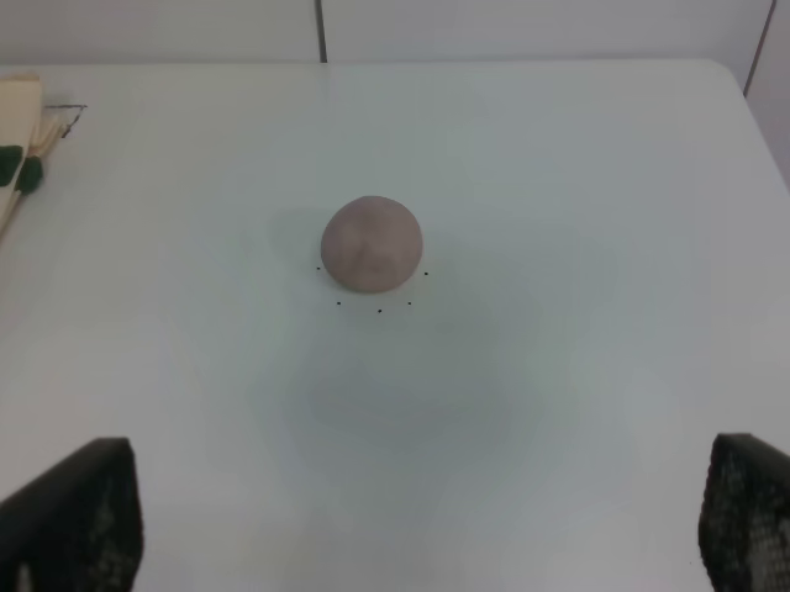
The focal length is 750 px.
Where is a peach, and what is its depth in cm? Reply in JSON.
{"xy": [372, 242], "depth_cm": 47.1}
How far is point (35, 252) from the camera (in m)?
0.531
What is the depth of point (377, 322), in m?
0.487
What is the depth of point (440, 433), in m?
0.429
